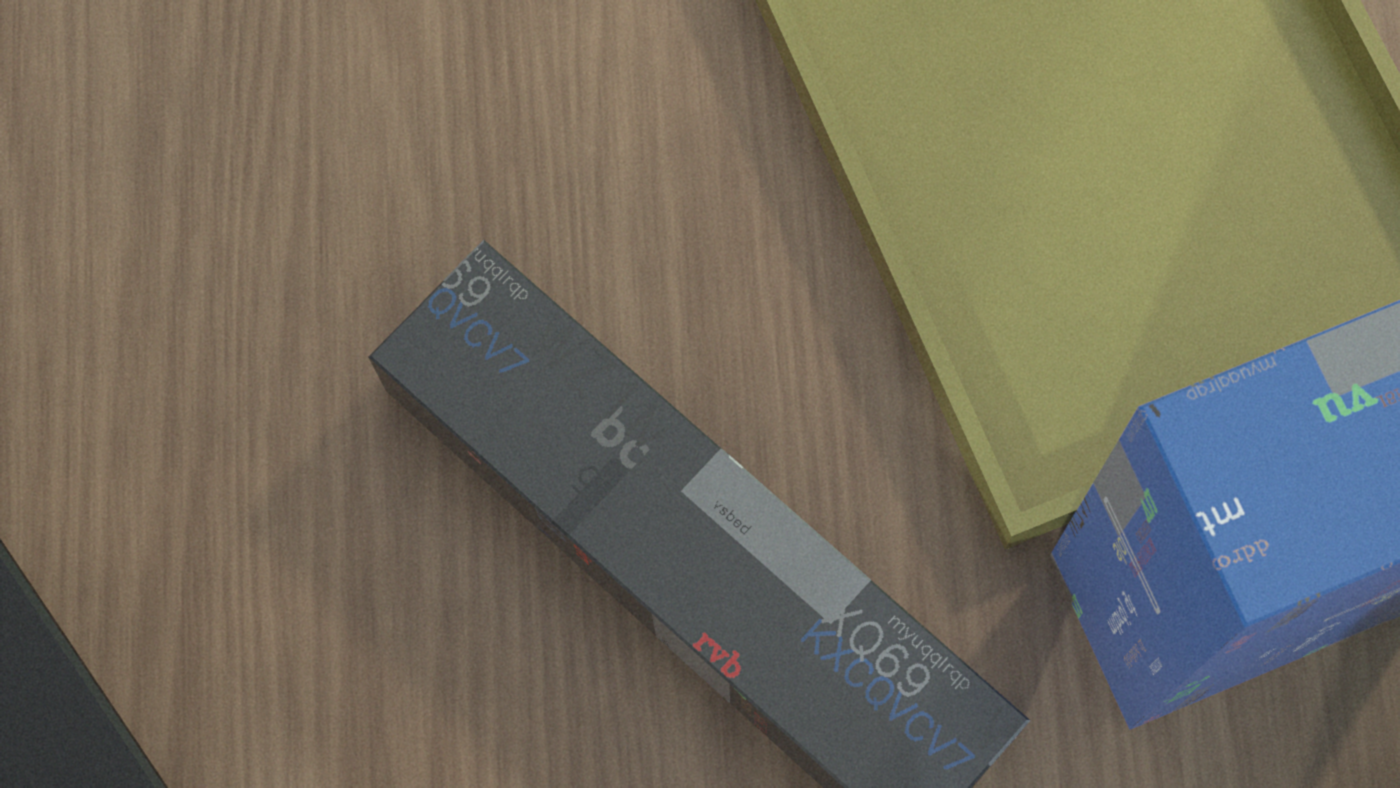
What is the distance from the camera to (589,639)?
69.6 centimetres

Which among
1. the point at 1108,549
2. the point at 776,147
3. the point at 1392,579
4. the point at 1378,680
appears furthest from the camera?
the point at 776,147

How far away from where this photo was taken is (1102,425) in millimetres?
707

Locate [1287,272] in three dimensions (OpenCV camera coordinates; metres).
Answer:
(0.176, -0.036, 0.719)

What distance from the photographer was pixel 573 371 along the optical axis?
2.225 ft

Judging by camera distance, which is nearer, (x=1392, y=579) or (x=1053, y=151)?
(x=1392, y=579)

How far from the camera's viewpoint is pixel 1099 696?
68.8 cm

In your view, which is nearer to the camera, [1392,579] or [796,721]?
[1392,579]

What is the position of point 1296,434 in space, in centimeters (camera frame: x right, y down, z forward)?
(13.4, 0.9, 53.9)

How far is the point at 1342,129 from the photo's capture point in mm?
731

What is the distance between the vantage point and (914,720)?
2.132 feet

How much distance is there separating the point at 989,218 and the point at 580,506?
158 mm

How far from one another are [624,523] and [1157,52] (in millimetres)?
227

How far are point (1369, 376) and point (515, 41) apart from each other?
12.26 inches

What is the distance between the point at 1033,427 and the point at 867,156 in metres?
0.098

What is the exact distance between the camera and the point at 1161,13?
74.3 cm

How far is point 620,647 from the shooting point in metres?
0.695

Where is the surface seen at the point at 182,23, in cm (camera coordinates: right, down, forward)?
(-16.2, -11.6, 75.1)

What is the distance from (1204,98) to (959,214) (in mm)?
85

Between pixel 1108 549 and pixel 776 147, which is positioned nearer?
pixel 1108 549

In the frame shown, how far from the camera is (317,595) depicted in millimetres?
700

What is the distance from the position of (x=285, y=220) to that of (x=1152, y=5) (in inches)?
10.85

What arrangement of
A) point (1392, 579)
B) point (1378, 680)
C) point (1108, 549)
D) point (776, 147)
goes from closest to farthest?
point (1392, 579)
point (1108, 549)
point (1378, 680)
point (776, 147)
